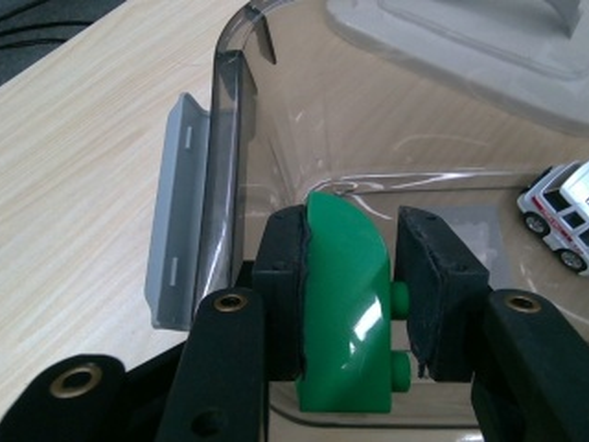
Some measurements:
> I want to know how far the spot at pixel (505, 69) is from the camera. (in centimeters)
approx. 27.8 centimeters
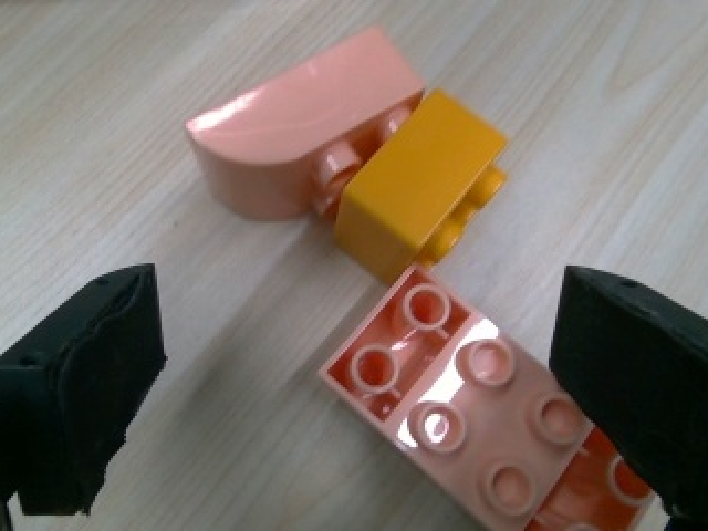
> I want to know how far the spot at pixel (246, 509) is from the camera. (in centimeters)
approx. 10.5 centimeters
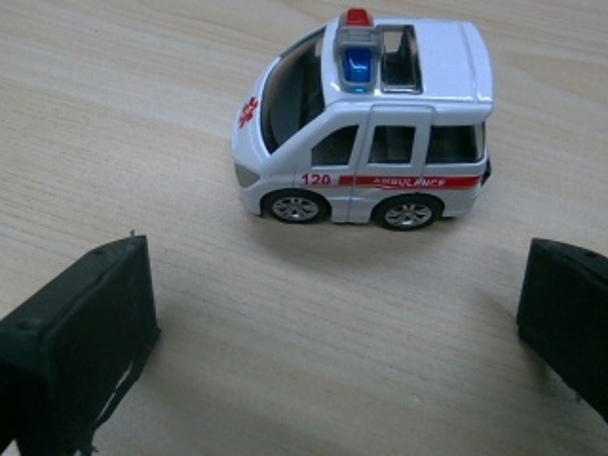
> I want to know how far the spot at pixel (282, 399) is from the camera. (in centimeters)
approx. 9.2 centimeters
